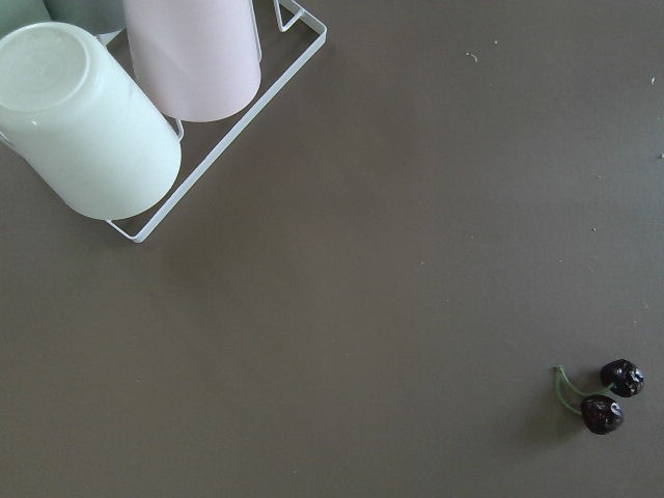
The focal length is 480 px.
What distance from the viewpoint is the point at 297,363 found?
353mm

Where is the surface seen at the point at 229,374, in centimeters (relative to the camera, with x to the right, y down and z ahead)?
(-7.4, 8.8, 34.7)

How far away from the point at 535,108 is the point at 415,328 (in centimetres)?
21.6

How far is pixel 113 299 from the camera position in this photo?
0.348 meters

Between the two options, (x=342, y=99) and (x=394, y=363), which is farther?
(x=342, y=99)

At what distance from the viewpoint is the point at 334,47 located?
0.402 meters

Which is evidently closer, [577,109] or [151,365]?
[151,365]

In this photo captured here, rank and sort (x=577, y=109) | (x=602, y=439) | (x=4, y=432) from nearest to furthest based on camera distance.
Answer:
(x=4, y=432), (x=602, y=439), (x=577, y=109)

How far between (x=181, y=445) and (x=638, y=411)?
13.56 inches

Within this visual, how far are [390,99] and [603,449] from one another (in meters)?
0.319

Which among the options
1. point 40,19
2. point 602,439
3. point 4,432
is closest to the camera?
point 40,19

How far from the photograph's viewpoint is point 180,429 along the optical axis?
13.26 inches

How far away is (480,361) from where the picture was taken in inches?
14.44

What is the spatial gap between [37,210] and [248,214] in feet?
0.502

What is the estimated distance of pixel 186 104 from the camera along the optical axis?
0.274m

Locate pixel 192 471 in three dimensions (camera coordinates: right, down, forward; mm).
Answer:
(-97, 152, 333)

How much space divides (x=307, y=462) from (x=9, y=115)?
0.276 metres

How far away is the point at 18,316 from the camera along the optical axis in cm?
33.9

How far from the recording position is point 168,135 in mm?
271

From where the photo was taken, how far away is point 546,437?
0.361m

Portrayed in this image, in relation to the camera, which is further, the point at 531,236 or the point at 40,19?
the point at 531,236

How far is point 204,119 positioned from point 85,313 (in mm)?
169

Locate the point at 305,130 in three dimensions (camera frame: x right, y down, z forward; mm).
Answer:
(-22, -97, 386)
